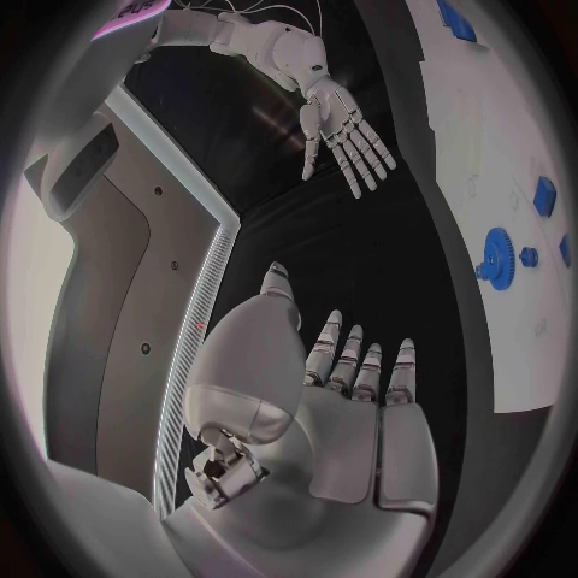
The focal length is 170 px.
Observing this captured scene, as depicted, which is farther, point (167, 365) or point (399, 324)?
point (167, 365)

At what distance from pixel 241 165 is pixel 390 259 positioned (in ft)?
4.362

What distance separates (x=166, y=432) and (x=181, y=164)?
1.822m

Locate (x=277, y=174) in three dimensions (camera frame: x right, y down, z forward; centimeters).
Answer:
(-10.3, -78.7, 125.3)

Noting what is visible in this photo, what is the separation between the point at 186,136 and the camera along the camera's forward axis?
0.982 meters

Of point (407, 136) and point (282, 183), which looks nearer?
point (407, 136)

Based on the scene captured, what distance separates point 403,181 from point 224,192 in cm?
161.7

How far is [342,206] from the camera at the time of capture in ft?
2.856

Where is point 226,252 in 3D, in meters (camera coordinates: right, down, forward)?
(-0.653, -0.307, 1.603)

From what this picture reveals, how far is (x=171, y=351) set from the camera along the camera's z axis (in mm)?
1187

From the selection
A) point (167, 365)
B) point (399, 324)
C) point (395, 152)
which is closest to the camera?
point (399, 324)

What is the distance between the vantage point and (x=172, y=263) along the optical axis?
121.7cm

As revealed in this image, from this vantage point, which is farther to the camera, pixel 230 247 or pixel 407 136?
pixel 230 247

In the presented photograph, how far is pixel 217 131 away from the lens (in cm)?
96.8

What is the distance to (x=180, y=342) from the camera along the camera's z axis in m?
1.251

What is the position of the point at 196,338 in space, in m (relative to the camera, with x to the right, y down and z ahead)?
(-0.868, 0.374, 1.348)

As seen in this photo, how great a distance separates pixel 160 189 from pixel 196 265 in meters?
0.662

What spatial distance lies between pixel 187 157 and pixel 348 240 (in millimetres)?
1475

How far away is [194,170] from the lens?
4.158ft

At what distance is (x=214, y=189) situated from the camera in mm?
1458

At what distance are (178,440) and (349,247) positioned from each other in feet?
5.433

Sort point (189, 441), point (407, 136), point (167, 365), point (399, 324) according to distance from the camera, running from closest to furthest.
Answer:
point (407, 136)
point (399, 324)
point (189, 441)
point (167, 365)

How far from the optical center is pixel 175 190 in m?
1.186
